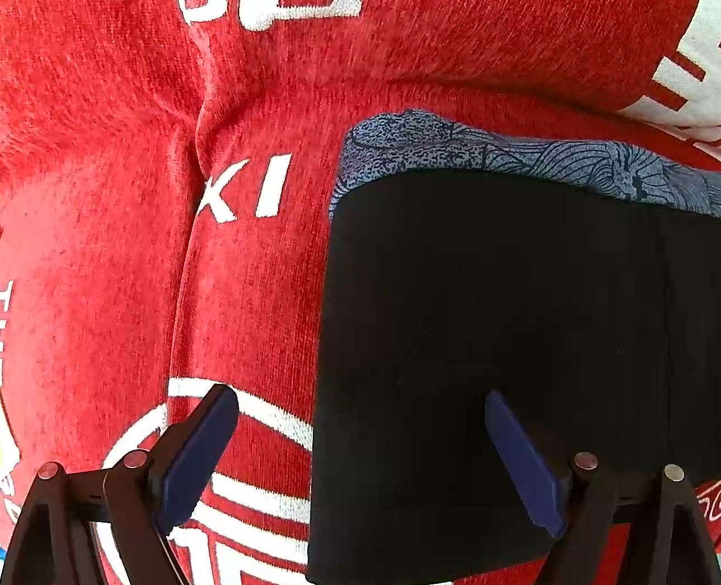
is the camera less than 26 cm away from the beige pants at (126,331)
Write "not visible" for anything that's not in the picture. not visible
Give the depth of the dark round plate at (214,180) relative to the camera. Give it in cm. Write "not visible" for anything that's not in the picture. not visible
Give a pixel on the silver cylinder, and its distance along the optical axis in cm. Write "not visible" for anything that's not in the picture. not visible
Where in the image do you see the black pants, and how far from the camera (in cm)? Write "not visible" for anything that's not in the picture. (536,360), 11.8 cm
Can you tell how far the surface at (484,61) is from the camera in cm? 17.3 cm
